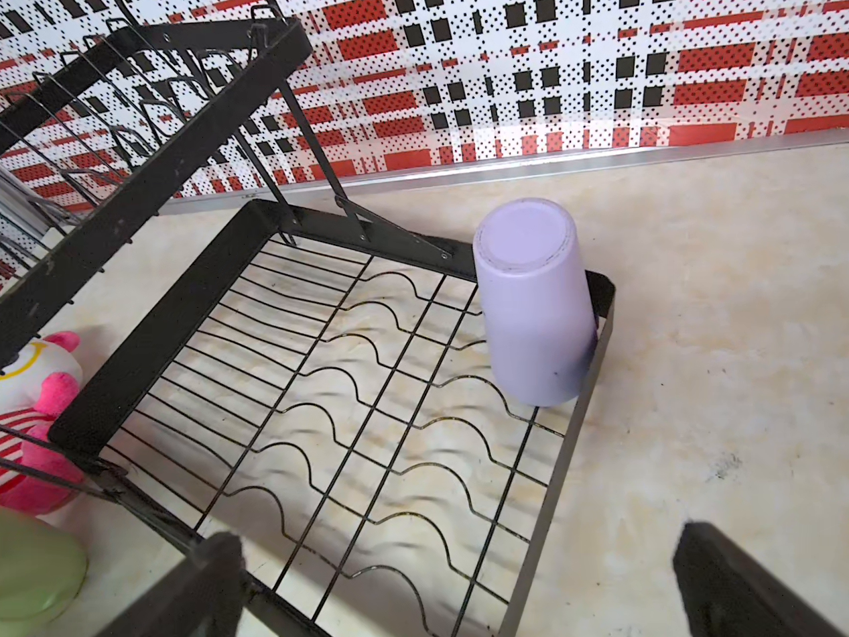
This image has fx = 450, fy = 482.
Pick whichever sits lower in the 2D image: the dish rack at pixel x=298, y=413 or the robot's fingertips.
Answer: the robot's fingertips
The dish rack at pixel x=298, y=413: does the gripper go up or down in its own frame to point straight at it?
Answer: down
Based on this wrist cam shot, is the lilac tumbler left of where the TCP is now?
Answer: no
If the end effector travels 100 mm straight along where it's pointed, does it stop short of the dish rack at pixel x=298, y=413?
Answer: yes
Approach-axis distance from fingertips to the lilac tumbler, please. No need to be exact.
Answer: 179 mm
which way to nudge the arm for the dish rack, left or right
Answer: left
